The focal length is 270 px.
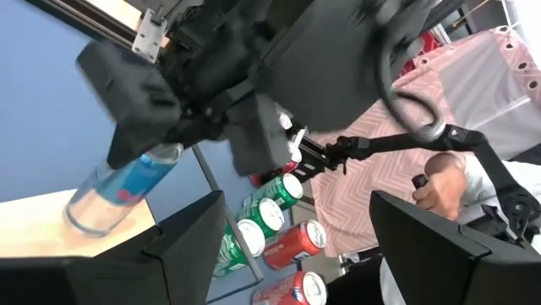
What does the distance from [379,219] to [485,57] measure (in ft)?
9.065

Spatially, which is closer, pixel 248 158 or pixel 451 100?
pixel 248 158

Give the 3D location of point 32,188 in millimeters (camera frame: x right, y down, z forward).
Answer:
(-307, 42, 345)

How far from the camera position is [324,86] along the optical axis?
143 mm

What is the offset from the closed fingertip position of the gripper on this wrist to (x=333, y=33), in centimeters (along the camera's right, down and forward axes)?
(1.9, -7.8, 2.2)

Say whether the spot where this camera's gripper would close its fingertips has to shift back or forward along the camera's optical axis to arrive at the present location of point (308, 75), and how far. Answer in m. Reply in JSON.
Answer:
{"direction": "forward", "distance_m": 0.030}

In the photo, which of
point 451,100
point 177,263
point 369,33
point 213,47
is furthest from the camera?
point 451,100

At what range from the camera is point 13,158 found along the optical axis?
34.6cm

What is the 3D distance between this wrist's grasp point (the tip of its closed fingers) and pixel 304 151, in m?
0.792

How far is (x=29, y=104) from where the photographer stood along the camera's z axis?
15.33 inches

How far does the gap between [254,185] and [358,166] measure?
1.943 metres

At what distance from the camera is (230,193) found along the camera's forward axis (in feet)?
1.959

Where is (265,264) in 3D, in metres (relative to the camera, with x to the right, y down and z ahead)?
(-0.016, 0.215, 0.539)

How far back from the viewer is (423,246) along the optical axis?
75mm

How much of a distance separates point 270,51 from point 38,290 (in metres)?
0.131

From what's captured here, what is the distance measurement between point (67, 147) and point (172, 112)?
0.324 meters

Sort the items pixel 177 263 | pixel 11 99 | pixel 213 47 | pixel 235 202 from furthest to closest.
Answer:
pixel 235 202 > pixel 11 99 > pixel 213 47 > pixel 177 263

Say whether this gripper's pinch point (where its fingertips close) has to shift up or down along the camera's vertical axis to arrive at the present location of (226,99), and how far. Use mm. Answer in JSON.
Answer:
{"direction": "up", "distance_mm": 63}

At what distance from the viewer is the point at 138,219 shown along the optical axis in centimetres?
38.2

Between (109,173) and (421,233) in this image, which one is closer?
(421,233)

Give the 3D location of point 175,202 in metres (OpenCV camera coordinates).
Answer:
(-0.178, 0.084, 0.495)

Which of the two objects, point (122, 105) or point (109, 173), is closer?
point (122, 105)

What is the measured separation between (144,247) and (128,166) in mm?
208

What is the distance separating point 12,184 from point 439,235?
44.9cm

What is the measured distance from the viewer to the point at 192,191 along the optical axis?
535 millimetres

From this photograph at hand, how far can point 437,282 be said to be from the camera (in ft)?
0.227

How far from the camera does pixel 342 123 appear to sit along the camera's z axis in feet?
0.501
